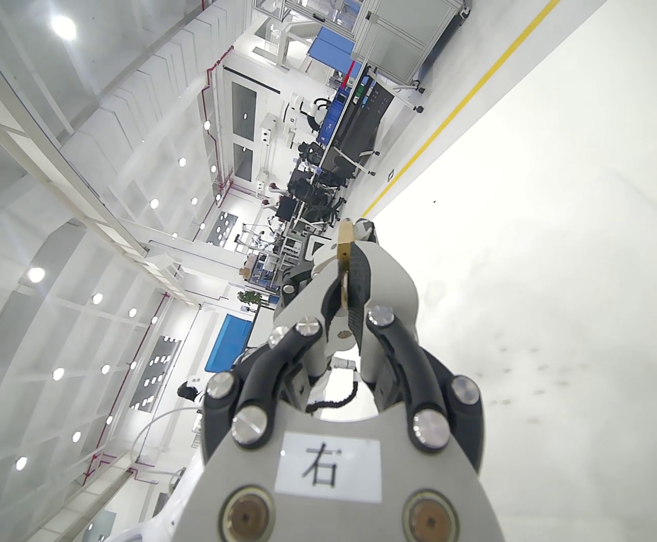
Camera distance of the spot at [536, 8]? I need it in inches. 47.6
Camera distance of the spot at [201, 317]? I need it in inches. 222.4
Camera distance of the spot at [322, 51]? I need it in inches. 139.6
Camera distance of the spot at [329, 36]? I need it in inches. 134.5
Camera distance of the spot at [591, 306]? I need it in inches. 5.6
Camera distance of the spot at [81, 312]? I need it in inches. 134.1
